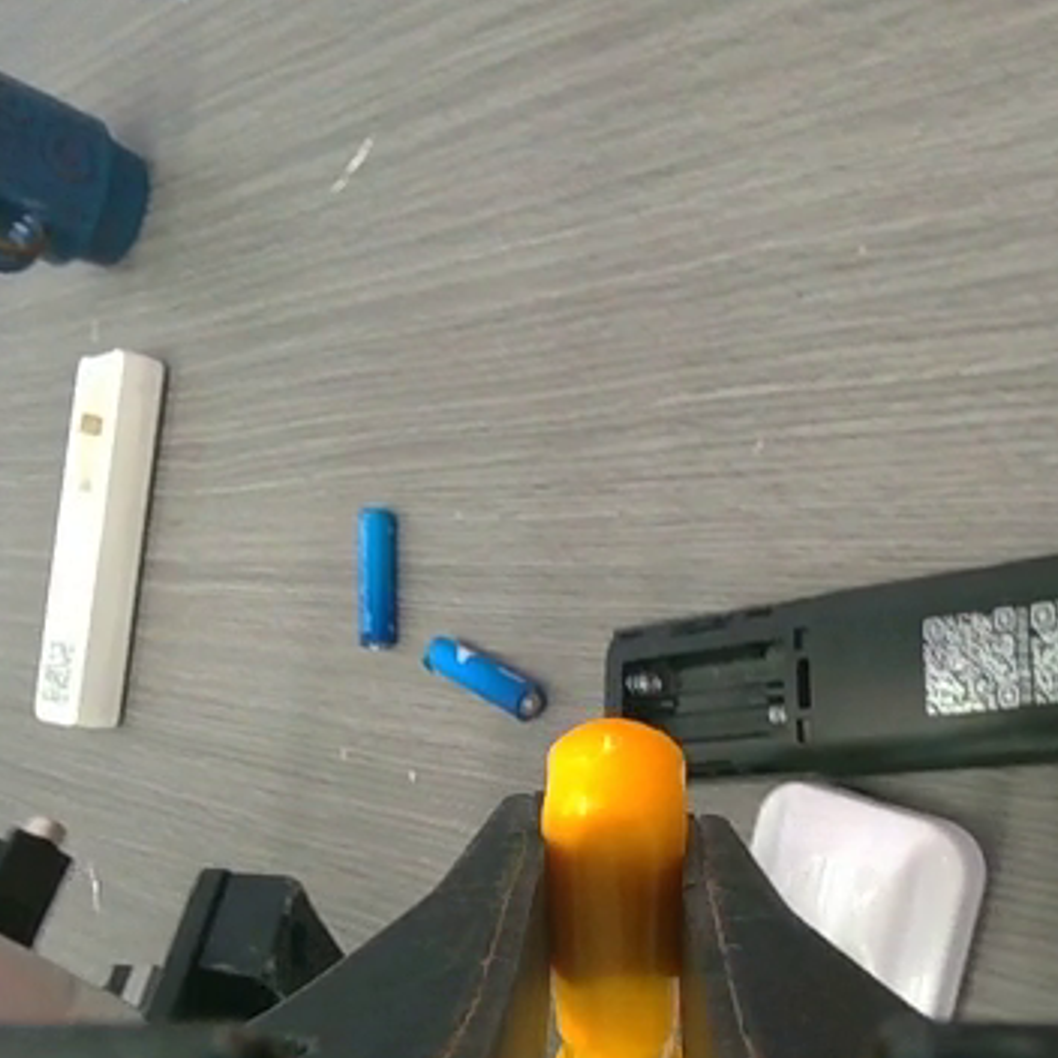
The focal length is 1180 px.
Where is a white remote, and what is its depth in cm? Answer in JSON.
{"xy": [115, 389], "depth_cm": 45.5}
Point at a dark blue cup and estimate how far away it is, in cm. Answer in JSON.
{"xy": [22, 175], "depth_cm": 45.4}
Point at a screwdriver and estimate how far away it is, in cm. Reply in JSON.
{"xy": [617, 770], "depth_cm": 12.3}
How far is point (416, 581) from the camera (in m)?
0.357
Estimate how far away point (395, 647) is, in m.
0.360
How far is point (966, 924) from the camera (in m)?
0.225
